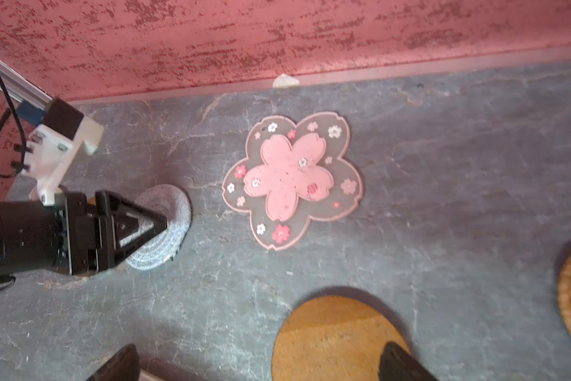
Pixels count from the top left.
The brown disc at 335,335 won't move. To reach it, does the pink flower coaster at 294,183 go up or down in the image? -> down
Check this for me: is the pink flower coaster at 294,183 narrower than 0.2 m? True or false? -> true
